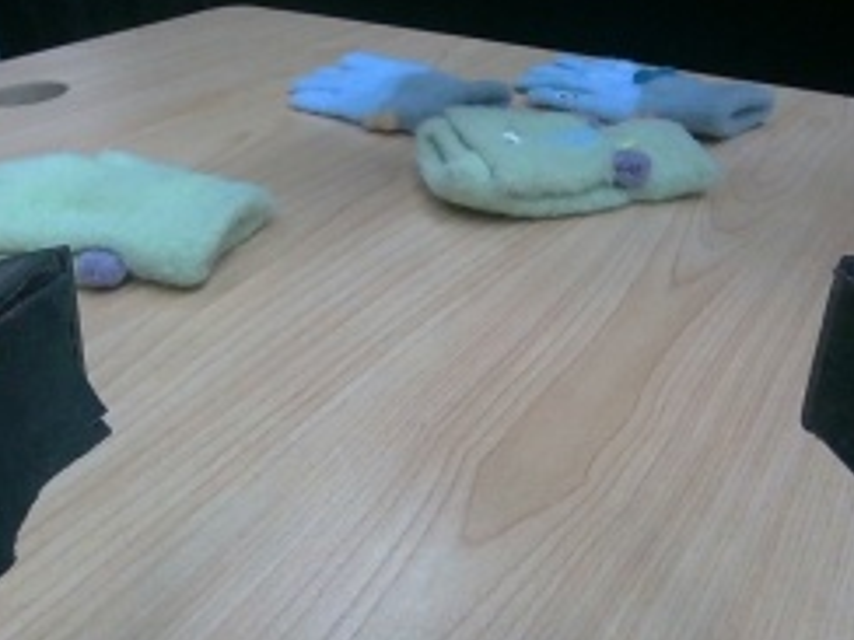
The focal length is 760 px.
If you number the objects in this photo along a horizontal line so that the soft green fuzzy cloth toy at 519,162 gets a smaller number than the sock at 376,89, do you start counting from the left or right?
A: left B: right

B

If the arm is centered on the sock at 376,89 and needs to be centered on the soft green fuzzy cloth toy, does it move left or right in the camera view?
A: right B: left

A

